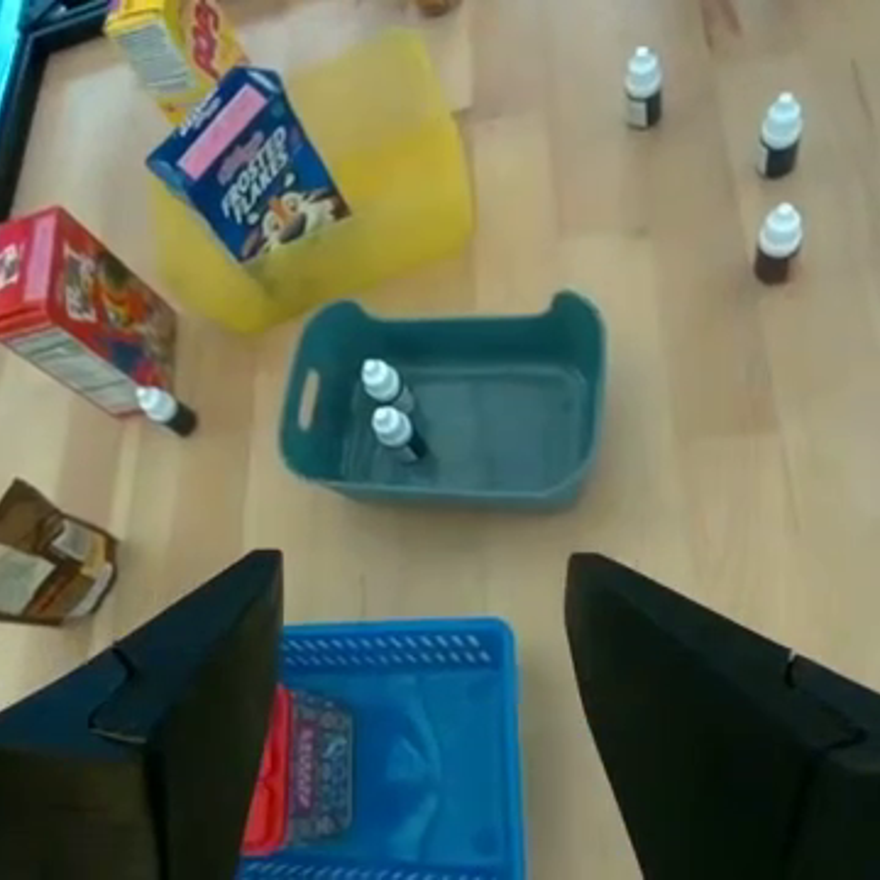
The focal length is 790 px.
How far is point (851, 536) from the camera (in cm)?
34.3
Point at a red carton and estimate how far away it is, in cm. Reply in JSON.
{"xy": [79, 316], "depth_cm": 43.1}
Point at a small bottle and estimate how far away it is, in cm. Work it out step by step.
Position in the image: (785, 113)
Edge pixels: (774, 176), (787, 94)
Apparent size = sqrt((787 - 774)^2 + (176 - 94)^2) = 83 px
Actual size ≈ 4.2 cm
Distance = focal length * actual size / apparent size = 790 * 4.2 / 83 = 40.0 cm
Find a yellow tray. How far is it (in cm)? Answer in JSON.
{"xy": [372, 108], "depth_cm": 50.7}
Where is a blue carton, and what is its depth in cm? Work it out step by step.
Position in the image: (235, 160)
Edge pixels: (203, 102), (280, 246)
Apparent size = sqrt((280 - 203)^2 + (246 - 102)^2) = 163 px
Actual size ≈ 8.7 cm
Distance = focal length * actual size / apparent size = 790 * 8.7 / 163 = 42.2 cm
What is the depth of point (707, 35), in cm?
46.6
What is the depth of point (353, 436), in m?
0.442
